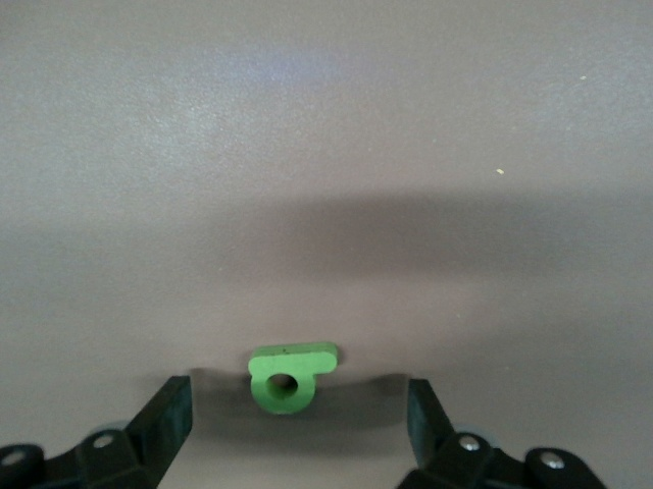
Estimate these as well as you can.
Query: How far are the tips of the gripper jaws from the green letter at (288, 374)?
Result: I estimate 0.6 in.
